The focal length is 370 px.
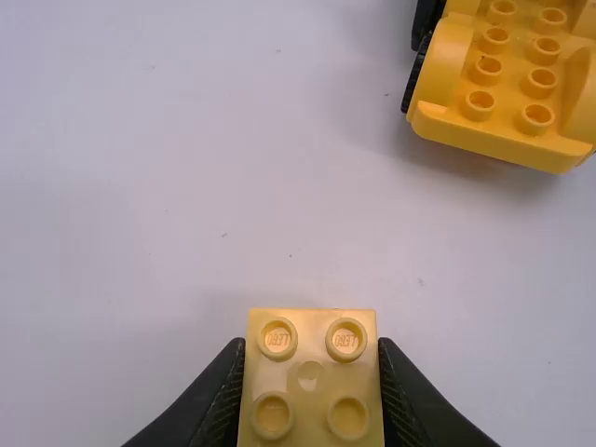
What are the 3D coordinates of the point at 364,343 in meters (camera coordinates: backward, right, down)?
(-0.085, 0.014, 0.027)

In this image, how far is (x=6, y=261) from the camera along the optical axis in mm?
122

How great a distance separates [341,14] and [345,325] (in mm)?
152

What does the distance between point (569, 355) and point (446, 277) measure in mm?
40

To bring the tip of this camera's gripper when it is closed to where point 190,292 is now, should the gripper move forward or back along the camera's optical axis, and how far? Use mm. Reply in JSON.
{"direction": "forward", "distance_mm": 21}

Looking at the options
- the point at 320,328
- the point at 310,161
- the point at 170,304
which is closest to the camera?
the point at 320,328

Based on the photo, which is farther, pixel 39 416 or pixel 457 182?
pixel 457 182

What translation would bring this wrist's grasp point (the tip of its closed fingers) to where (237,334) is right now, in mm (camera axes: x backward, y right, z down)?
(-15, -21, -2)

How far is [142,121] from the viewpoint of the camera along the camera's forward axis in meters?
0.147

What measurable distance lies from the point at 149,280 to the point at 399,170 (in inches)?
3.71

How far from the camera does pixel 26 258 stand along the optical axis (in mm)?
122

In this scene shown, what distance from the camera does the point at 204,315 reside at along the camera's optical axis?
0.112 meters

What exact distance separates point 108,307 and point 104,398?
0.087ft

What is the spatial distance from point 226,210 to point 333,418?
0.248ft

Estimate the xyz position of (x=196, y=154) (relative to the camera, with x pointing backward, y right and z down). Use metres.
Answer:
(-0.139, -0.042, -0.028)

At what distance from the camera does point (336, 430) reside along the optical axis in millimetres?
79

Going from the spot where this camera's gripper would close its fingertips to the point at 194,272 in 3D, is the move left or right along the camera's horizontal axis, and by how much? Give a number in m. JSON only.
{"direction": "left", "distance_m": 0.037}

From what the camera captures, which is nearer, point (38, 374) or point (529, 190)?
point (38, 374)

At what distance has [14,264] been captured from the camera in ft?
0.399

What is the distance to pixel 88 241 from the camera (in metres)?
0.124

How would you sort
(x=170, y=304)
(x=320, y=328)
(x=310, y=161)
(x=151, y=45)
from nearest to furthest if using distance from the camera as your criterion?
1. (x=320, y=328)
2. (x=170, y=304)
3. (x=310, y=161)
4. (x=151, y=45)

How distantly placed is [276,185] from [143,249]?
50mm

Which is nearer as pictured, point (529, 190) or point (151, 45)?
point (529, 190)

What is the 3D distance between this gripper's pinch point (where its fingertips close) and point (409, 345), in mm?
32

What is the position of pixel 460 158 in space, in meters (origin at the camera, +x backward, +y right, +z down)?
(-0.135, 0.058, -0.025)

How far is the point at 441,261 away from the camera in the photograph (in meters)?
0.118

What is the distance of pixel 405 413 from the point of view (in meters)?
0.064
